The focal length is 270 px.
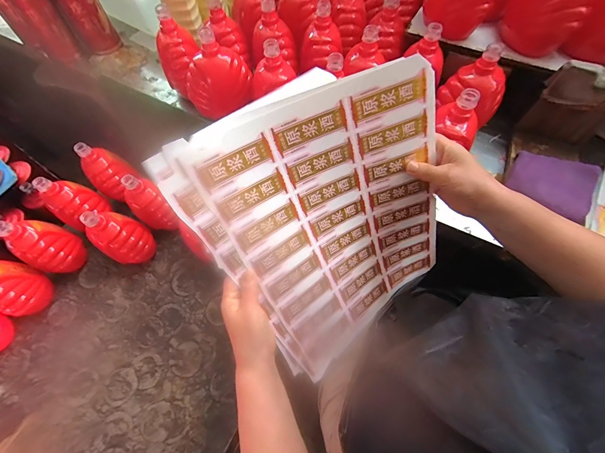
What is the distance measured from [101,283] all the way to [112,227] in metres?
0.176

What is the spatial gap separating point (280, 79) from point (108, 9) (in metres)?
0.711

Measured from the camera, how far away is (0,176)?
0.681 meters

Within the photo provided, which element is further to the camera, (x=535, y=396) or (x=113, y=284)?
(x=113, y=284)

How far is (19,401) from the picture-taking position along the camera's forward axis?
0.558m

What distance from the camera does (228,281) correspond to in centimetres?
38.6

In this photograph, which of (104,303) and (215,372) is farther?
(104,303)

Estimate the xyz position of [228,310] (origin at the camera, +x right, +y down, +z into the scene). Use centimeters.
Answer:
(-10.0, 11.4, 36.9)

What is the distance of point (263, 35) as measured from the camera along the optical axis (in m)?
0.575

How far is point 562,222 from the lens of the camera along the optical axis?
337 mm

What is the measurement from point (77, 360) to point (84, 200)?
1.141ft

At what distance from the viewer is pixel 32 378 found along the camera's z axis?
1.881 feet

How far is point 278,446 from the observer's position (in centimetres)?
32.1

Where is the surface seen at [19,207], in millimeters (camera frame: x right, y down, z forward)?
(-708, -48, 682)

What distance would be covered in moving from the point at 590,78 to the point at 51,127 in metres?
1.840

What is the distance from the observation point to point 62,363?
0.584 metres

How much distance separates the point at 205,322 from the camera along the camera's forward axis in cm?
60.1

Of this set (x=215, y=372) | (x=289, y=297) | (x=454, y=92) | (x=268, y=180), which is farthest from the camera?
(x=215, y=372)

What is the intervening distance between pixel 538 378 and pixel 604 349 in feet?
0.175

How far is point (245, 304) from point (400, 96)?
331 millimetres

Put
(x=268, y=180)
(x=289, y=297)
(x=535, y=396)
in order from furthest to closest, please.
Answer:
1. (x=289, y=297)
2. (x=268, y=180)
3. (x=535, y=396)

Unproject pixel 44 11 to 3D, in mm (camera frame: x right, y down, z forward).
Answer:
(-586, -490, 620)
